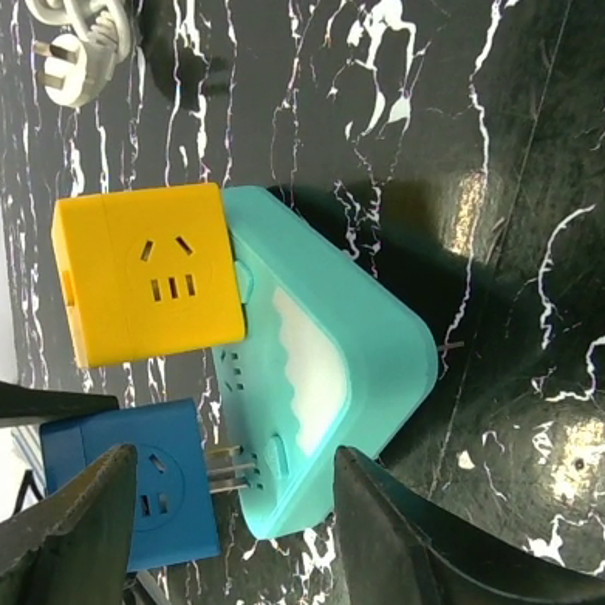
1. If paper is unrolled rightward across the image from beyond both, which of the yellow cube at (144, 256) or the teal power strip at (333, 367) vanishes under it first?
the yellow cube
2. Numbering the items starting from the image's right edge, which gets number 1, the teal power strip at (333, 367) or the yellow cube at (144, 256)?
the teal power strip
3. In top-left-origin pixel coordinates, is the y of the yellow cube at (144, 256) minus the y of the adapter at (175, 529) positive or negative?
negative
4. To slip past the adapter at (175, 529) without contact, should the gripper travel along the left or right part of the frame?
right
